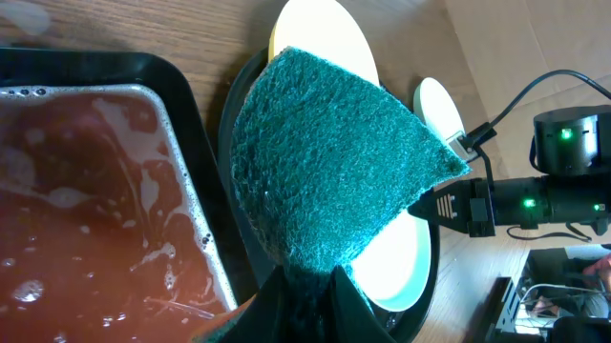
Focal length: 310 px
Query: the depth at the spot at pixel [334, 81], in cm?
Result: 9.6 centimetres
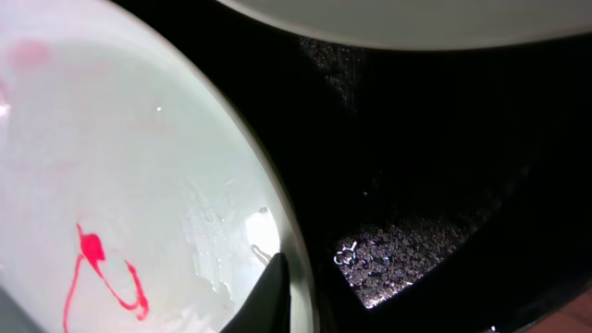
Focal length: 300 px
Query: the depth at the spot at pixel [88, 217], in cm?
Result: 11.8 centimetres
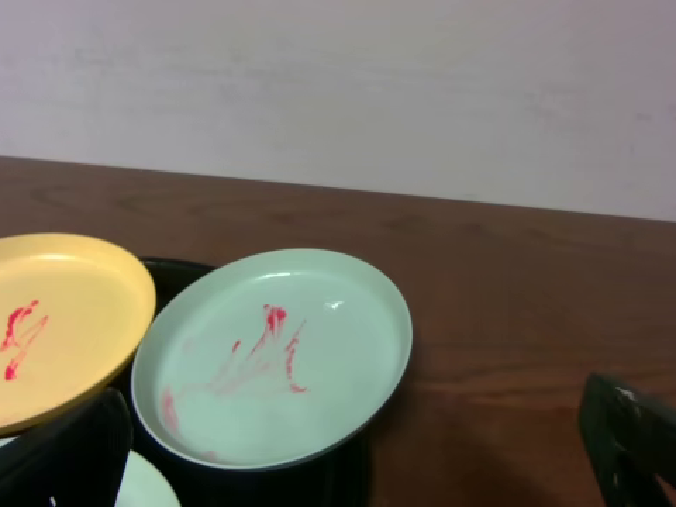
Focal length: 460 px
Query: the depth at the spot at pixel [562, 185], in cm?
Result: 56.5 centimetres
